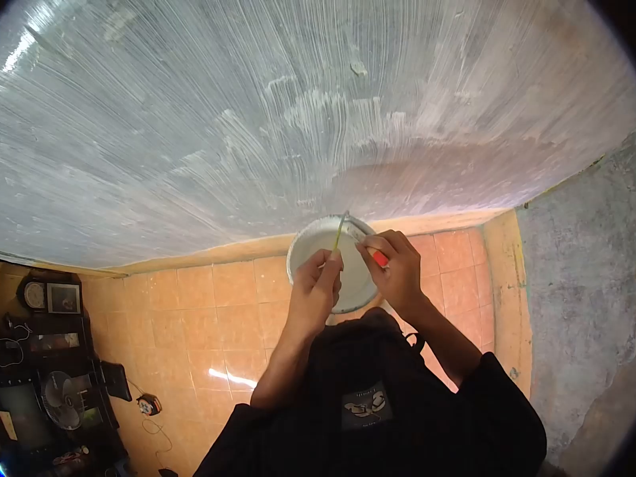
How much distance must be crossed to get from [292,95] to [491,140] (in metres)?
0.489

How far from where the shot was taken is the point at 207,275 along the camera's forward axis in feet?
4.939

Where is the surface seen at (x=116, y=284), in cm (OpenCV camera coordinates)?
(-164.2, 36.3, 147.2)

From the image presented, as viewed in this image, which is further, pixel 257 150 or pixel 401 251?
pixel 257 150

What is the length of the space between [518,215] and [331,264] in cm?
144.3

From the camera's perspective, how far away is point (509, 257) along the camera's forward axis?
124.8 cm

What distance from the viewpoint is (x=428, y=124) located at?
408 millimetres

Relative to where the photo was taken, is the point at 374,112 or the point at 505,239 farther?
the point at 505,239

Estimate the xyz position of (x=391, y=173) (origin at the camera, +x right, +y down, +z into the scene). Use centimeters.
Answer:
(19.6, -17.4, 61.9)

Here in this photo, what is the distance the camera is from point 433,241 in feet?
4.969

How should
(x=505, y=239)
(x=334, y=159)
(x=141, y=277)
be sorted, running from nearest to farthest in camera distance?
(x=334, y=159)
(x=505, y=239)
(x=141, y=277)

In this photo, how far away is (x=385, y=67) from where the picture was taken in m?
0.268

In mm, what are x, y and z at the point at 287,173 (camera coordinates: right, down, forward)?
(-70, -150, 551)

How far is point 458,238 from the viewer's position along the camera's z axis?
4.972 feet

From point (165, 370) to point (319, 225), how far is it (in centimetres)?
173.1

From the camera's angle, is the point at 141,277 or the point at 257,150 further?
the point at 141,277

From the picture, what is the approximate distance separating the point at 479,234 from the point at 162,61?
75.70 inches

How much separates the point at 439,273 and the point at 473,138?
3.963ft

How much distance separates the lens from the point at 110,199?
17.45 inches

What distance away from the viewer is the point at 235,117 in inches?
13.07

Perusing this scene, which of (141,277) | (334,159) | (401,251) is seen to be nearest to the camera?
(401,251)

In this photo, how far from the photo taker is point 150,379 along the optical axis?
1.309 metres

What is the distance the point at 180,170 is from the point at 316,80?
0.328 m
